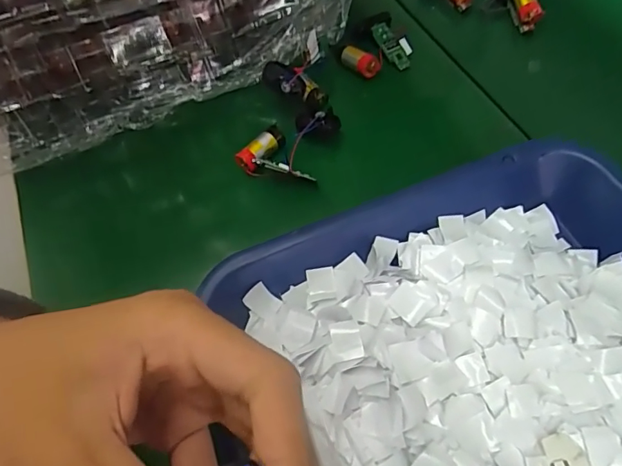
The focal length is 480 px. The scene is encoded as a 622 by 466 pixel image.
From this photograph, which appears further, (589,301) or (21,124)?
(21,124)

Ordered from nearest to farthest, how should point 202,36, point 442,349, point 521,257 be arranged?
point 442,349 < point 521,257 < point 202,36

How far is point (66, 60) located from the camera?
0.353 metres

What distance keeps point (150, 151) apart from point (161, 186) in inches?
1.46

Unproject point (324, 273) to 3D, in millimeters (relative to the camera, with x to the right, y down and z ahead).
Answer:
(7, 23, 270)

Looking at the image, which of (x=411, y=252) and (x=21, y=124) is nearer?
(x=411, y=252)

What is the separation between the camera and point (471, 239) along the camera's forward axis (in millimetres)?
270

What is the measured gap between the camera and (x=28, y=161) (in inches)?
13.88

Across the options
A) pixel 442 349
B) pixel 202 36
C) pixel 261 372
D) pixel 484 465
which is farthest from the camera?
pixel 202 36

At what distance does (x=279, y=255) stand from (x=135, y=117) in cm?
17.8

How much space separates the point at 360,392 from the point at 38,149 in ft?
0.939

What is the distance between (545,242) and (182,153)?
27.9 centimetres

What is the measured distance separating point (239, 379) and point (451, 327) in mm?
141

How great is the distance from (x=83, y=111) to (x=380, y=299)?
0.805 ft

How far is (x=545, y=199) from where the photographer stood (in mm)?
291

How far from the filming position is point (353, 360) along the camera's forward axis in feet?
0.794

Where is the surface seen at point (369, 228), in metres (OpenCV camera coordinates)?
(0.033, -0.002, 0.273)

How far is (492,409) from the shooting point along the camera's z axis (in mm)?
230

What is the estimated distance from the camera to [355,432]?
22.4cm

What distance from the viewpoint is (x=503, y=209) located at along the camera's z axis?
0.954 ft

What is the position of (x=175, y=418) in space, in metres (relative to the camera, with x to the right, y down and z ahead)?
(-0.050, 0.068, 0.176)

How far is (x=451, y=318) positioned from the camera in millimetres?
250
